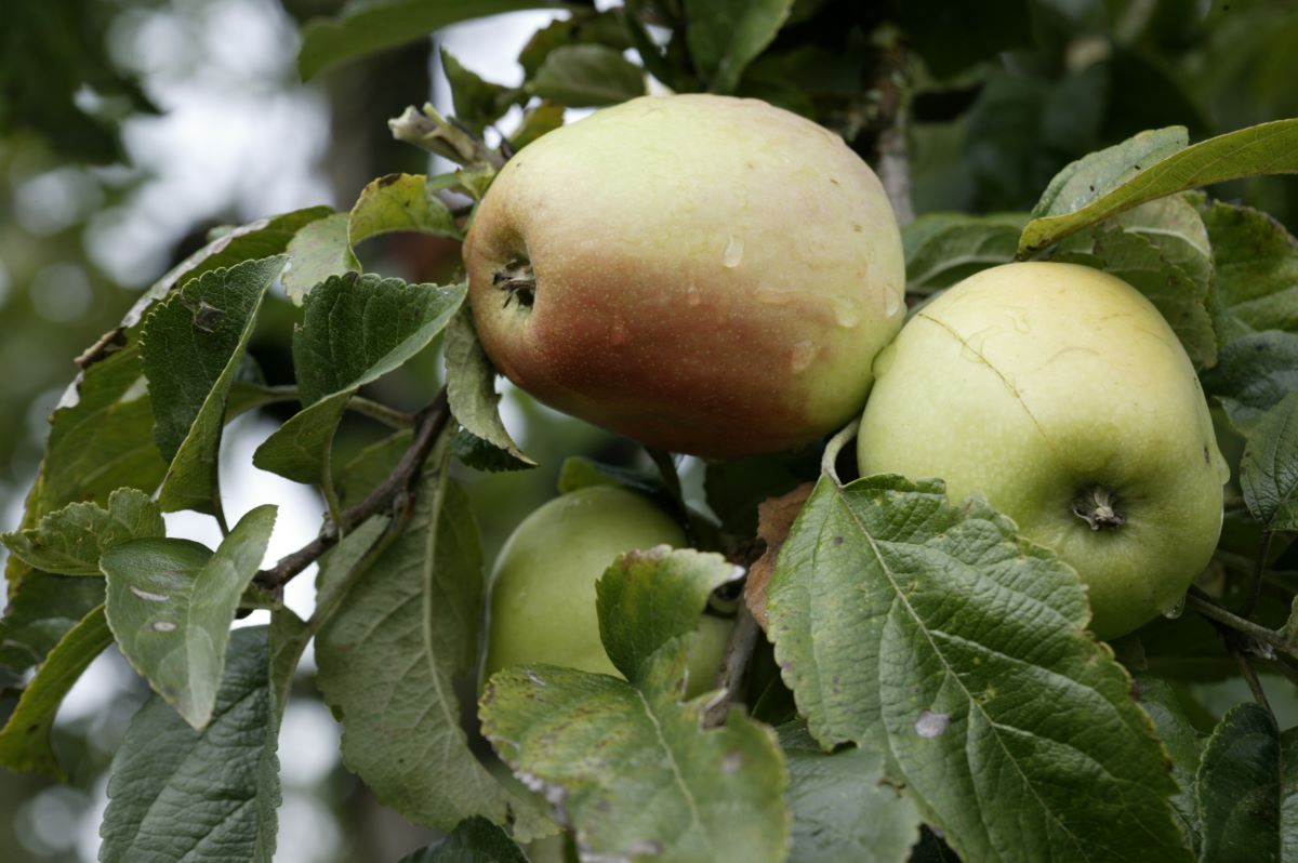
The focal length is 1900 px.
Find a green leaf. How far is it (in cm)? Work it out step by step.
Position in the image: (414, 663)
Edges: (411, 819), (435, 453)
Apparent size = √((435 − 411)² + (819 − 453)²) = 367 px
Real size ≈ 7.3 cm
Distance from the camera = focal length × real size / apparent size = 1900 × 7.3 / 367 = 37.8 cm
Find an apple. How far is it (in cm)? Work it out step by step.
Position in the image: (689, 274)
Edges: (463, 251), (900, 297)
Apparent size = √((900 − 463)² + (297 − 251)²) = 439 px
Real size ≈ 7.7 cm
Distance from the camera = focal length × real size / apparent size = 1900 × 7.7 / 439 = 33.3 cm
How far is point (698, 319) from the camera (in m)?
0.32
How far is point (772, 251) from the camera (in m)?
0.33
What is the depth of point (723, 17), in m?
0.43
